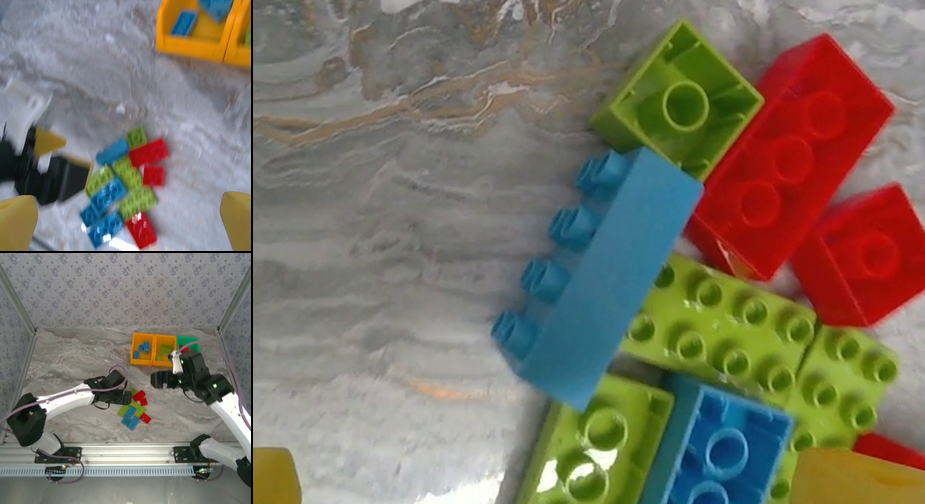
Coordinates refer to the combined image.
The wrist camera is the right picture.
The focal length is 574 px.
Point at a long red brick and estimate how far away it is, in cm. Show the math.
Position in the image: (792, 157)
Edges: (710, 261), (851, 61)
Apparent size = sqrt((851 - 710)^2 + (261 - 61)^2) = 245 px
Physical size ≈ 6.7 cm
Distance = focal length * physical size / apparent size = 574 * 6.7 / 245 = 15.7 cm
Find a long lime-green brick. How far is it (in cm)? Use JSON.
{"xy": [717, 324], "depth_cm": 16.9}
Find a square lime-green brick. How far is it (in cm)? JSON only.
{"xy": [678, 95], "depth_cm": 15.3}
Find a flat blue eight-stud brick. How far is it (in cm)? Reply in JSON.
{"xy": [705, 497], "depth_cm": 16.2}
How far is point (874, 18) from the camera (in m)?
0.18
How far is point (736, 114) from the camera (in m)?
0.15
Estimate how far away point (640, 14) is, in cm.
16.8
